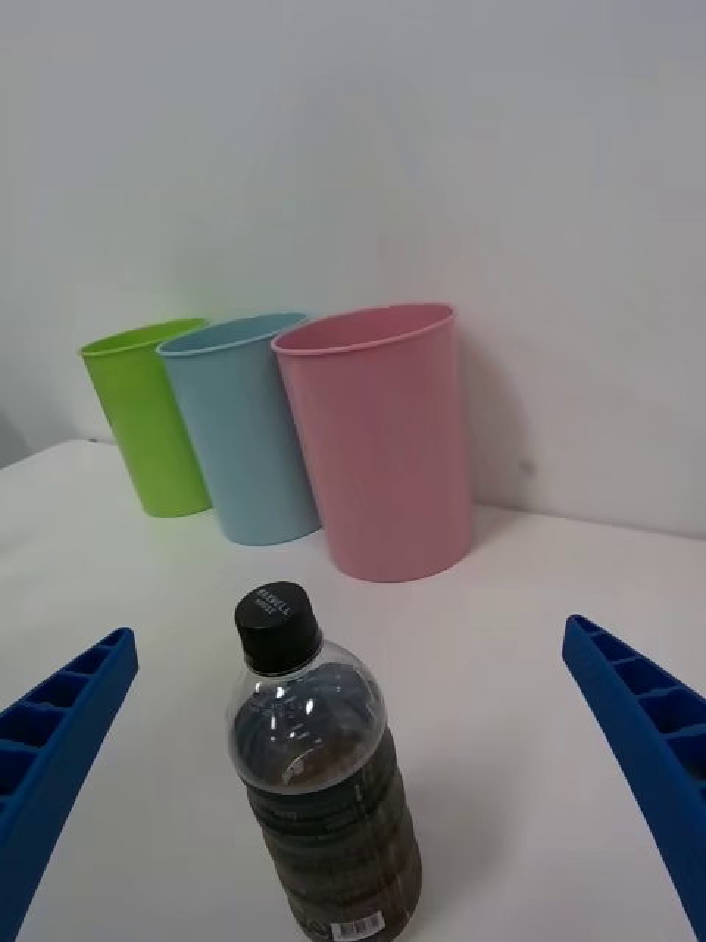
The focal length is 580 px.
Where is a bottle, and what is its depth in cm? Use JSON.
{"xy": [324, 779], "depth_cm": 22.1}
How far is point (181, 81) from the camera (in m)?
0.624
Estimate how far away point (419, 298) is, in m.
0.570
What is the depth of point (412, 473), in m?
0.488
